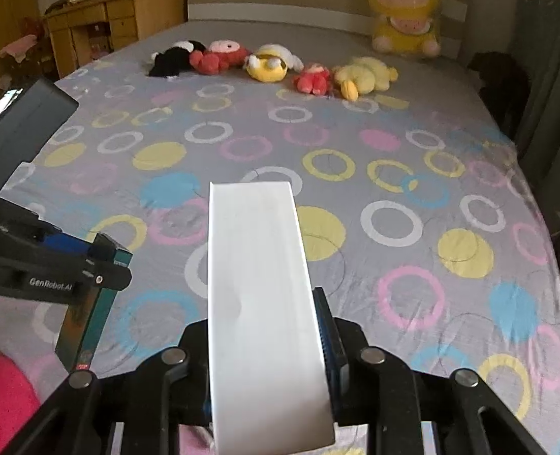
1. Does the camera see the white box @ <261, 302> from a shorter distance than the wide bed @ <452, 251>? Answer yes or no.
yes
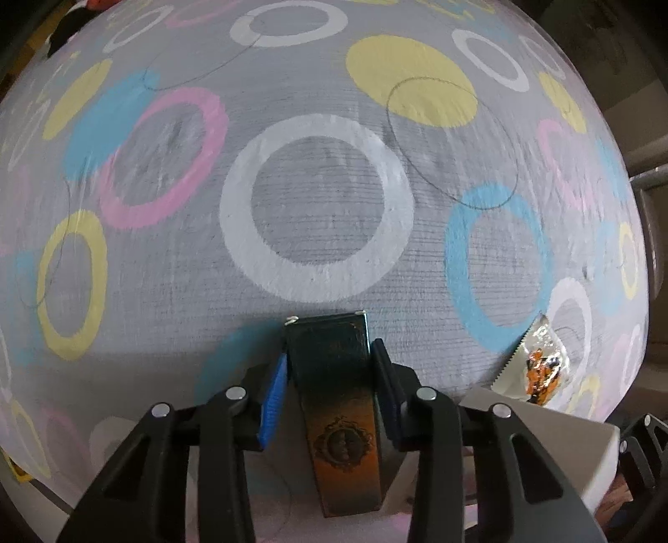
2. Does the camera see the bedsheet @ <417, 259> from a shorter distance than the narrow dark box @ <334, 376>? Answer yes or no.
no
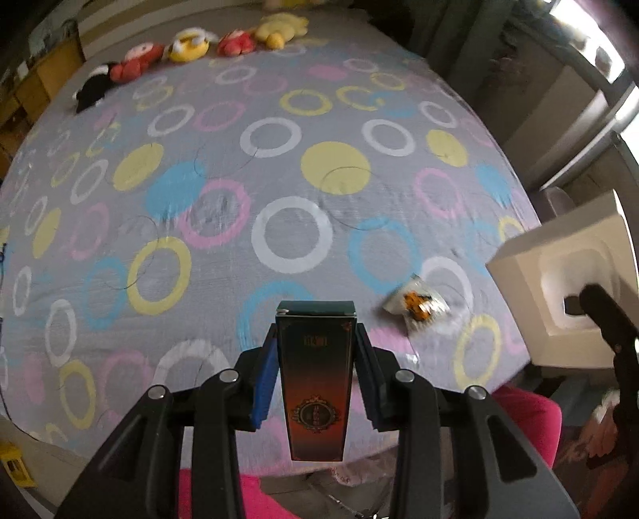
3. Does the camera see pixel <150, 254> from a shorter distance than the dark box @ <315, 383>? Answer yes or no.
no
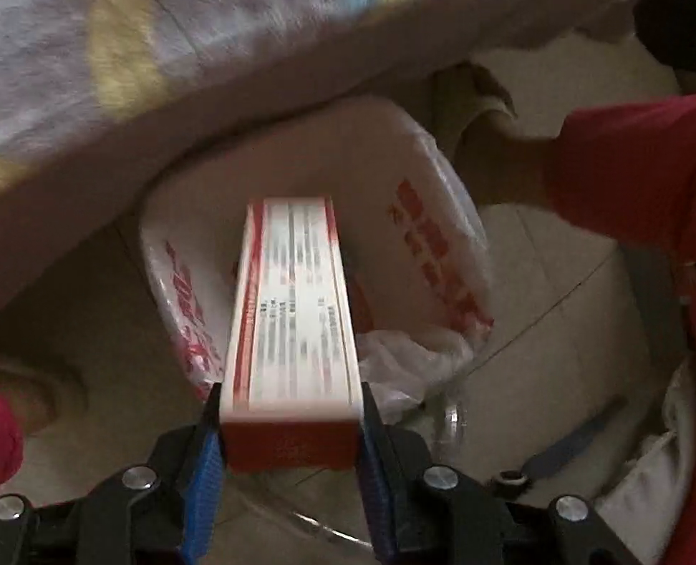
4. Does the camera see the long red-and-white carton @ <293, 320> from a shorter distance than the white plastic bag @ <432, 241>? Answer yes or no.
yes
